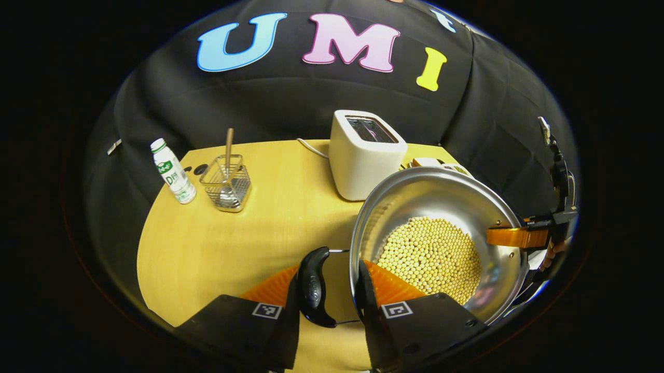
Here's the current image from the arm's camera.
**Question:** What's the camera depth reading for the surface at 382,295, in mm?
**Answer:** 81

**Question:** What's the camera depth reading for the surface at 375,249, in mm?
**Answer:** 184

**Question:** What's the camera depth reading for the surface at 357,167, in mm?
**Answer:** 310

**Question:** What's the camera depth reading for the surface at 294,170, in mm?
**Answer:** 464

**Question:** What's the camera depth reading for the surface at 241,229, in mm?
**Answer:** 307

**Question:** What's the camera depth reading for the surface at 324,77, in mm?
**Answer:** 491

